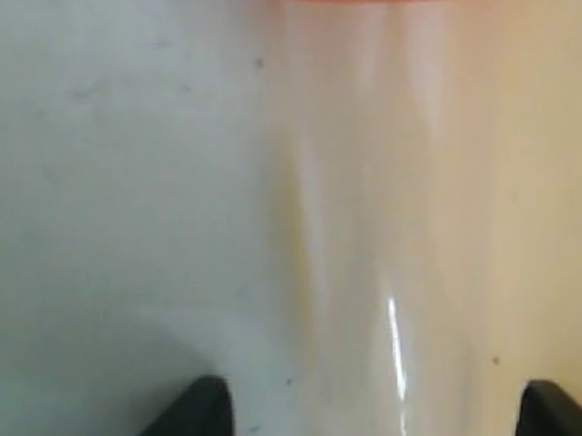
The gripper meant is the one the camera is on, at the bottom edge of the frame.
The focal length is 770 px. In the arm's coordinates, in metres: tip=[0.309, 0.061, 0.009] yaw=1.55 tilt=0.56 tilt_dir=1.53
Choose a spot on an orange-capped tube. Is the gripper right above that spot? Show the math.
Orange-capped tube: pixel (387, 278)
Spot straight below the gripper: (346, 401)
Offset right in the image ≈ 0.007 m
Offset up in the image ≈ 0.022 m
Image right, in the arm's axes = (cos(yaw), sin(yaw)) = (cos(1.55), sin(1.55)) = (0.021, 1.000)
Image up, in the arm's axes = (-sin(yaw), cos(yaw)) = (-1.000, 0.021)
Move = offset right · image right + offset up · image up = 0.007 · (0.021, 1.000) + 0.022 · (-1.000, 0.021) = (-0.022, 0.007) m
New position = tip + move = (0.309, 0.061) + (-0.022, 0.007) = (0.287, 0.068) m
Length of the move = √((-0.022)² + 0.007²) = 0.023 m
Lined up (within 0.02 m)? 0.023 ≥ 0.02, so no
